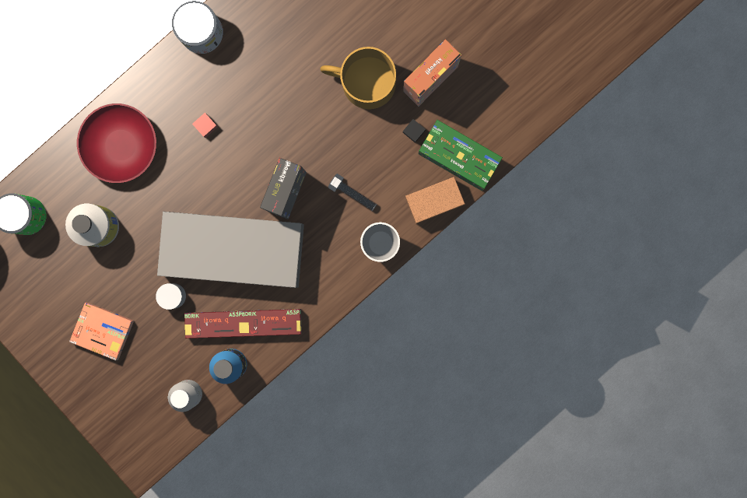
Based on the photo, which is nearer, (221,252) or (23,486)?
(221,252)

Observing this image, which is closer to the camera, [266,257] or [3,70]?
[266,257]

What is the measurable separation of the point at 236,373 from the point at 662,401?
1.273 meters

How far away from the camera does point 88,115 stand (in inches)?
109.51

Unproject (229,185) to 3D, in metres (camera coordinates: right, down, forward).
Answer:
(-0.245, -0.108, 2.823)

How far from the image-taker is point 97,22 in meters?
3.667

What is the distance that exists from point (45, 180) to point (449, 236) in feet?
3.618

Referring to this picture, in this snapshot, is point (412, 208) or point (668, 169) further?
point (668, 169)

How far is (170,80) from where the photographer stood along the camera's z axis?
2.827 metres

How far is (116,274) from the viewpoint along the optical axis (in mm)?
2824

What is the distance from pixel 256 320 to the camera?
278.4cm

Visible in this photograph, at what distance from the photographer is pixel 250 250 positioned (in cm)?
274.0

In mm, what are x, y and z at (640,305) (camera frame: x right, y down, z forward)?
(589, 124, 3643)

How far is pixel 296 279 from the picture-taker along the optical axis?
2.749 meters

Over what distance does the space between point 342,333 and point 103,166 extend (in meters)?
0.980

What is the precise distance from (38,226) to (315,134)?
0.493m

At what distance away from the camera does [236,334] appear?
9.135 feet
